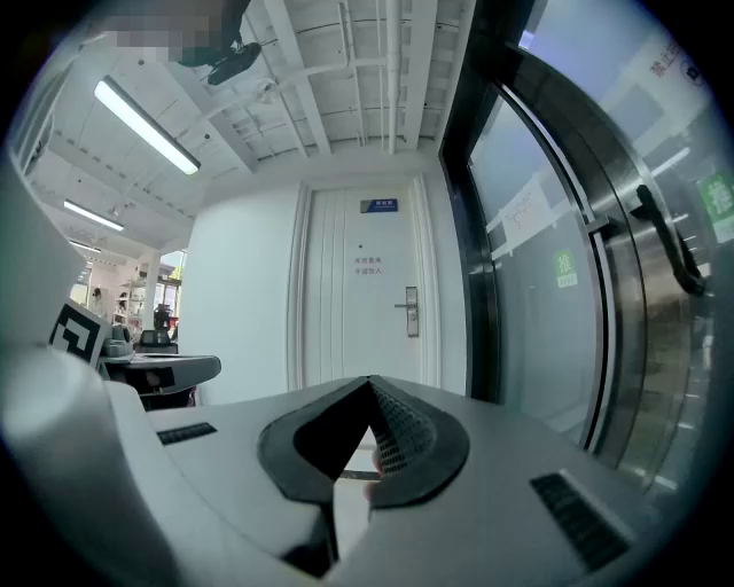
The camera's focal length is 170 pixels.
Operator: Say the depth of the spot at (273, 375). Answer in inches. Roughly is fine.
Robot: It's 43in away.
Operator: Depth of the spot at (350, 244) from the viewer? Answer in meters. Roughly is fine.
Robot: It's roughly 1.22m from the lens.
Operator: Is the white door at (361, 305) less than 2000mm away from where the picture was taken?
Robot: Yes
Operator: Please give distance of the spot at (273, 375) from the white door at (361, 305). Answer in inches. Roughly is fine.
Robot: 32in or so.
